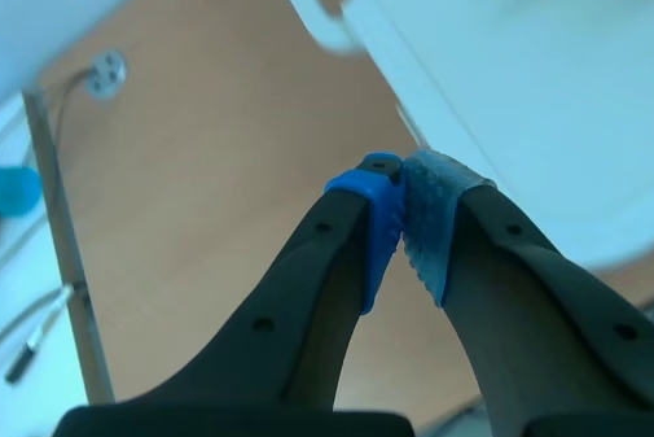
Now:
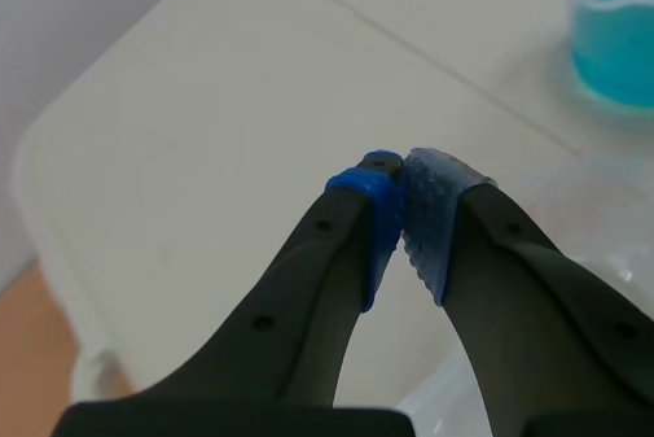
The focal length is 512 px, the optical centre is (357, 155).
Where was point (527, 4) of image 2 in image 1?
out of view
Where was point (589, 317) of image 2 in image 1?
on the gripper
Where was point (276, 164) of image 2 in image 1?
out of view
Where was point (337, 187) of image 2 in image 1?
on the gripper
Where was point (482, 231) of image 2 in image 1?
on the gripper
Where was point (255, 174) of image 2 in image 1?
out of view
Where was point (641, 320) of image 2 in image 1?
on the gripper
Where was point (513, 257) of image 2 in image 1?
on the gripper
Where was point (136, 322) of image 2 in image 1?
out of view
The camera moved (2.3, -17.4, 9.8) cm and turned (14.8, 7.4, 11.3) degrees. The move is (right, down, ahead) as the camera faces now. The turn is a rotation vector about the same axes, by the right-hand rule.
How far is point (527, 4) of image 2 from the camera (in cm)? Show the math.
In image 1: out of view, so can't triangulate
Depth ≈ 31.5 cm
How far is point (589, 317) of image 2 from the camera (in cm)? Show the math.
In image 1: it moves with the camera, so can't triangulate
Depth ≈ 6.9 cm
